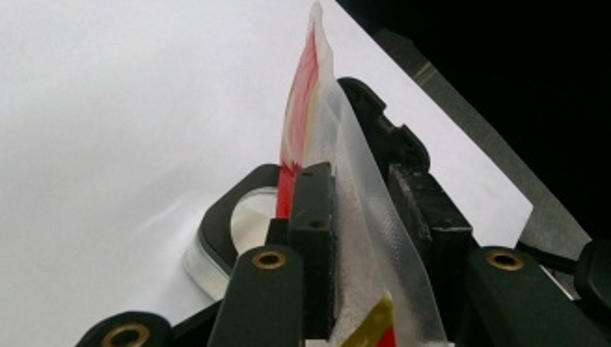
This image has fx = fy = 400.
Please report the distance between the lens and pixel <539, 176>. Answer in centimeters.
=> 120.8
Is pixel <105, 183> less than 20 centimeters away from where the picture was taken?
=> Nope.
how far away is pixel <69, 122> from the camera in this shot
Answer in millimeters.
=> 306
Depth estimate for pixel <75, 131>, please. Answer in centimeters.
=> 30.5
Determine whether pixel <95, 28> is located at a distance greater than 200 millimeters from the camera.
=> Yep.
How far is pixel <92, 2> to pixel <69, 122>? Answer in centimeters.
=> 11.8
